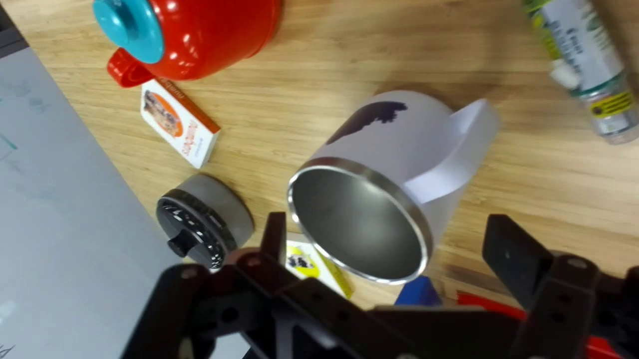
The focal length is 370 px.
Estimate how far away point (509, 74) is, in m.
0.207
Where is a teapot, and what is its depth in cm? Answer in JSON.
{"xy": [182, 39], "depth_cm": 21.4}
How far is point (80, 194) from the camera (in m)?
1.099
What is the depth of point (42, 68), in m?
1.018
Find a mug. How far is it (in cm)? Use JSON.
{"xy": [376, 188], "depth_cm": 18.1}
